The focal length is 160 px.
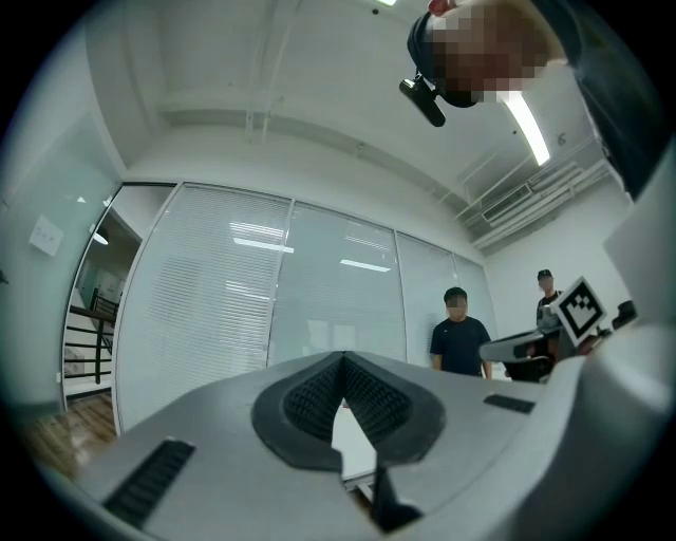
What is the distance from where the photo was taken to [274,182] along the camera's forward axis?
53.27 inches

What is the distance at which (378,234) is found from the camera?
1607 millimetres

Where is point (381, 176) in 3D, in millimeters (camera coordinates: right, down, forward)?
(599, -1360, 2075)

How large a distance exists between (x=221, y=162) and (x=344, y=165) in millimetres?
1452

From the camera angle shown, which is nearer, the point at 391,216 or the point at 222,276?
the point at 222,276

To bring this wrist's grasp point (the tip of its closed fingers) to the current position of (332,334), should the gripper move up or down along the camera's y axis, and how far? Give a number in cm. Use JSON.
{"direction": "down", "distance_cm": 39.7}

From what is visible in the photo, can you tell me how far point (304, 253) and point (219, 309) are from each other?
0.722 metres

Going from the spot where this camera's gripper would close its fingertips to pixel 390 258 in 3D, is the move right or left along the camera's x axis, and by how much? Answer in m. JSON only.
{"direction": "right", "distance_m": 0.490}

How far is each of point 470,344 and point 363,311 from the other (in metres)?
1.051

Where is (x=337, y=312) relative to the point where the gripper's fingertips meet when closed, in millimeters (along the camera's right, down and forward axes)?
(-30, 254, 1039)

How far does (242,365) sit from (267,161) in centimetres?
187.0

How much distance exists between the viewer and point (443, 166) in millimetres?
1856

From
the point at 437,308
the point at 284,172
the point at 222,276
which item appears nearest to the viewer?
the point at 222,276

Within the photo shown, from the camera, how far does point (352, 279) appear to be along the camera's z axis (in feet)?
4.244

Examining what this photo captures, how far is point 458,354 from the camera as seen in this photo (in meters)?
1.143

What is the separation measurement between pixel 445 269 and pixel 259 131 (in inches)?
121.13

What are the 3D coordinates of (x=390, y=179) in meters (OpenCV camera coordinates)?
(0.754, -1.388, 2.159)

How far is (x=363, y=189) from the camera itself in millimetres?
1796

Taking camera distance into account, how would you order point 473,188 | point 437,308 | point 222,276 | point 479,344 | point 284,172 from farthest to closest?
point 473,188 → point 437,308 → point 284,172 → point 479,344 → point 222,276

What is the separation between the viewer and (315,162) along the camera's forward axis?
1668 mm

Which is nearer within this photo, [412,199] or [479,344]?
[479,344]

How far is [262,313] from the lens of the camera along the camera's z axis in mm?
953

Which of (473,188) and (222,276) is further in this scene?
(473,188)

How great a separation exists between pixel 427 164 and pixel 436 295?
1823mm

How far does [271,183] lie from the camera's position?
4.398ft

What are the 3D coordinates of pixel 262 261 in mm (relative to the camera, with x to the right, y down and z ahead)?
(-559, -66, 1074)

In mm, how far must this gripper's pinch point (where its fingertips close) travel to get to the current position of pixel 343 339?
1080
